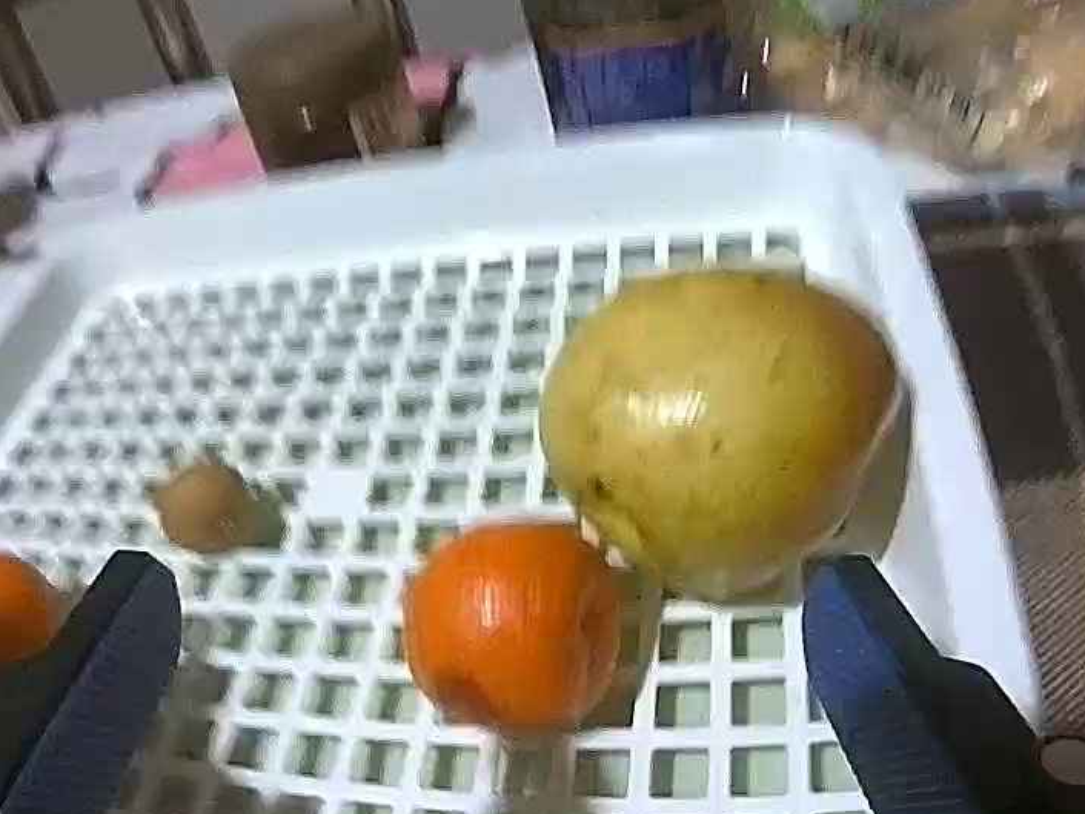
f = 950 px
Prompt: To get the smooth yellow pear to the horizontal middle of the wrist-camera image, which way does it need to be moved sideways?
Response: left

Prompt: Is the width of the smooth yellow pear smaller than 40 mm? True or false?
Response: False.

